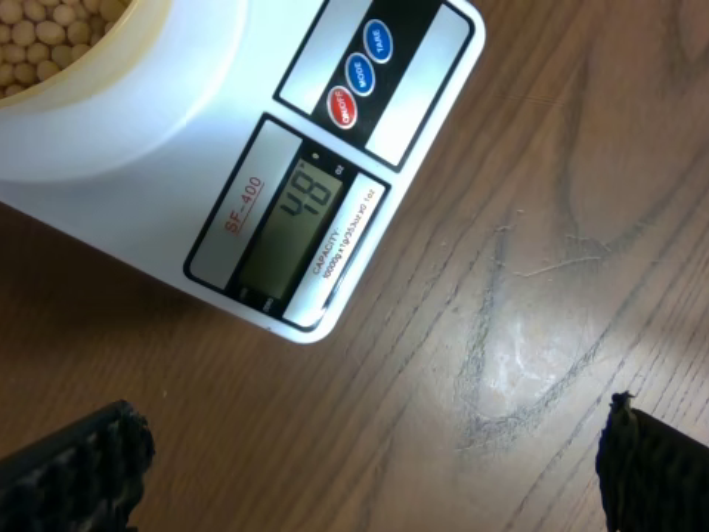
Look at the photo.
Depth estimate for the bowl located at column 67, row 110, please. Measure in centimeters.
13 cm.
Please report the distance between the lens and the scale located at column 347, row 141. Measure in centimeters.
19 cm.
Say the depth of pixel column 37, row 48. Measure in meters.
0.15 m.
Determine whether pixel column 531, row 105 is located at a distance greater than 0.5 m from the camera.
No.
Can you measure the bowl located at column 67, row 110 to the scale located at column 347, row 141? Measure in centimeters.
9 cm.
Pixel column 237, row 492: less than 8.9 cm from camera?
No.
